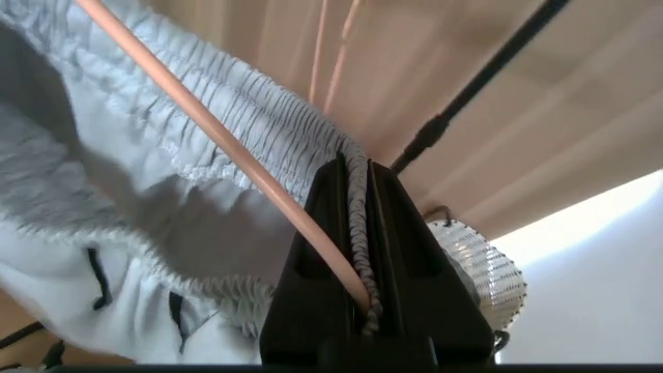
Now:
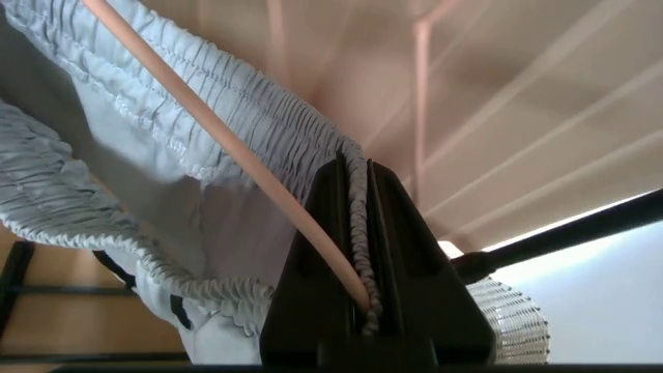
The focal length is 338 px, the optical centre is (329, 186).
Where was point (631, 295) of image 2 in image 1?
[610, 279]
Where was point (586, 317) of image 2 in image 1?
[569, 301]
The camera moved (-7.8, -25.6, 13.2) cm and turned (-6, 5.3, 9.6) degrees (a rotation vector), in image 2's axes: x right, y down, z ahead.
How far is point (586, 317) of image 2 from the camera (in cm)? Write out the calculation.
Match in image 1: (569, 301)
Lens distortion: small
Corrected for the turn = (569, 301) rotated by (6, -5.3, -9.6) degrees = (532, 222)
Disparity in y = 222 - 317 = -95 px
Pixels from centre = 222 - 186 = 36 px
Depth = (focal length * move down - pixels from centre * move ahead) / disparity = (338 * (-25.6) - 36 * 13.2) / (-95) = (-8652.8 - 475.2) / (-95) = -9128 / (-95) = 96.1 cm
